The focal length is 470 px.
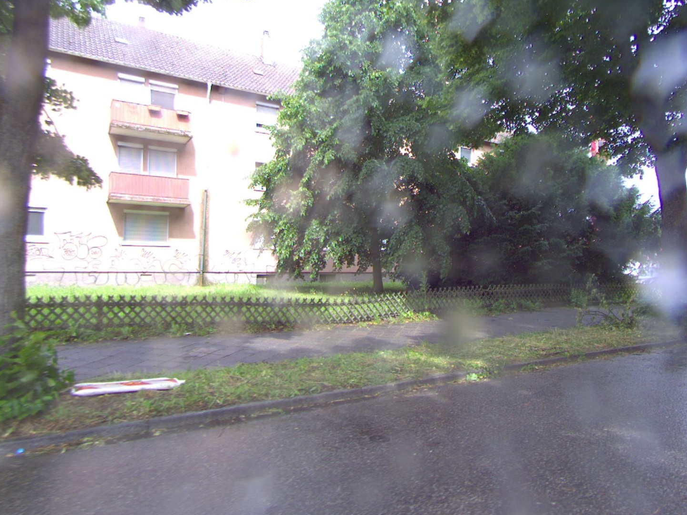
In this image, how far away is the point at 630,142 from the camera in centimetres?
1436

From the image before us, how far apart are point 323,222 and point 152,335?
8079mm

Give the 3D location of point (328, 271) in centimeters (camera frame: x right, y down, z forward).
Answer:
(-84, 69, 2522)

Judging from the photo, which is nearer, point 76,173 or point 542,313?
point 76,173

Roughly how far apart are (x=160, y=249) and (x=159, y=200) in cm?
210

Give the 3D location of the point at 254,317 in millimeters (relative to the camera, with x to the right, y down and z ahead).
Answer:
(-1802, 1151, 9407)

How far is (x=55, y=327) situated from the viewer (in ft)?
25.3

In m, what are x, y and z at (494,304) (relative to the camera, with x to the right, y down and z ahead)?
(4.17, 1.24, 12.95)

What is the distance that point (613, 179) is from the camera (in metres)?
18.5

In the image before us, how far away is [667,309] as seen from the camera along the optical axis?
10.4 m

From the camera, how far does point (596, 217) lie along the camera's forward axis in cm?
1776

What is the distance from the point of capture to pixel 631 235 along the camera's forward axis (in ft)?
57.9

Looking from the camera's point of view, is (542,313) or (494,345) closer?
(494,345)

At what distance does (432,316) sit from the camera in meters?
11.3

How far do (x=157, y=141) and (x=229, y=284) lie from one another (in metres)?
7.33

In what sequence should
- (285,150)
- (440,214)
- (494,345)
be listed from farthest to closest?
(285,150) > (440,214) > (494,345)

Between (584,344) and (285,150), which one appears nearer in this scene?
(584,344)

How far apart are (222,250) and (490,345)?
16.7 m

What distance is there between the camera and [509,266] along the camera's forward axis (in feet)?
54.6

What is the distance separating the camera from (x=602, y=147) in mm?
14601

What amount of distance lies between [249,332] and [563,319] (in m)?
7.20

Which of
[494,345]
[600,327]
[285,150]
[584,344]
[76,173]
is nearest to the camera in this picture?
[76,173]

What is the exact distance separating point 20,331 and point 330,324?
6340 millimetres
